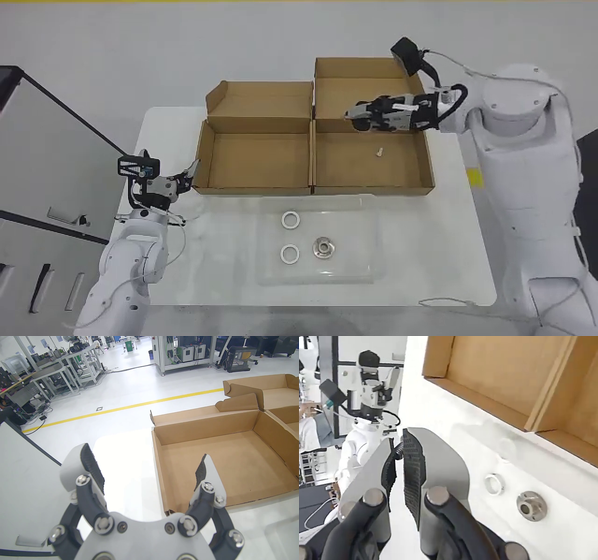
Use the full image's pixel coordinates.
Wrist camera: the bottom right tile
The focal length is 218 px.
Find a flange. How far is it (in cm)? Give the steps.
Position in the image: (530, 505)
Endpoints: (522, 515), (541, 496)
Size in the image = sqrt((541 - 522)^2 + (515 - 496)^2) = 27 px
Real size ≈ 5.0 cm
Distance from the camera = focal length * real size / size in the image = 218 * 5.0 / 27 = 40.4 cm
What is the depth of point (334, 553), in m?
0.07
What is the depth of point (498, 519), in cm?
48.6
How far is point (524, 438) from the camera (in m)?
0.41
